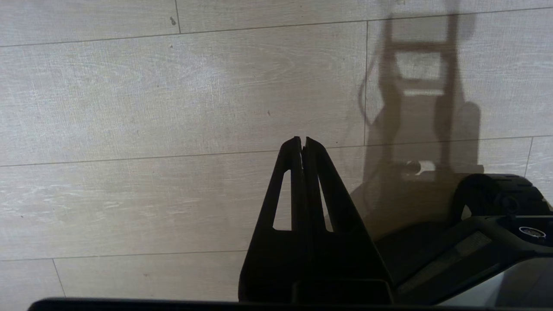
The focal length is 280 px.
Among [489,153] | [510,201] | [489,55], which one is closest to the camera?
[510,201]

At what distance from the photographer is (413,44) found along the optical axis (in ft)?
1.415

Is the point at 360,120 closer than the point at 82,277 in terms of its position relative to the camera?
Yes

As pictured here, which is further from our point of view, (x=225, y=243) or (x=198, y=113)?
(x=225, y=243)

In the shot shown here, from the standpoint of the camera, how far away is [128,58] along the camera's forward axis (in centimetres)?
44.3

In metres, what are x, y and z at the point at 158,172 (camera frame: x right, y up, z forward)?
(-0.213, -0.026, 0.499)

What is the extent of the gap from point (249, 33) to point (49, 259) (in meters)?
0.589

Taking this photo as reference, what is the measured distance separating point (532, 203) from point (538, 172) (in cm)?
16.8

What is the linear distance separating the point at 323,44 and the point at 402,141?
20.9 cm

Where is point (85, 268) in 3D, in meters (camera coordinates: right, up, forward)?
(-0.391, -0.225, 0.564)

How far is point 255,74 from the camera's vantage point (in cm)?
44.8

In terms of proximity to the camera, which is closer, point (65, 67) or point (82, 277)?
point (65, 67)

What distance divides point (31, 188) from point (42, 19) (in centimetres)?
29.7

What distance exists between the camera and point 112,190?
51.1cm

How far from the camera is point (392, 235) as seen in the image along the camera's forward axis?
20.71 inches

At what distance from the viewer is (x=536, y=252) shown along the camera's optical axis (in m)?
0.261

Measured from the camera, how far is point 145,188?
509 millimetres

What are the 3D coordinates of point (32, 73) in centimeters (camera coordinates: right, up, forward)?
(-40.0, 13.7, 45.2)

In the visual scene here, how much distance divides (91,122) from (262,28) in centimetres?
32.8

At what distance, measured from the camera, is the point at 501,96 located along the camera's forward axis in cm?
45.3

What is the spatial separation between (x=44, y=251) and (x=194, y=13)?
0.545 m

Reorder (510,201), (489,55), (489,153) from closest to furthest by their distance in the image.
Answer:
(510,201) → (489,55) → (489,153)

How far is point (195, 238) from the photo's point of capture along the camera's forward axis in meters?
0.538
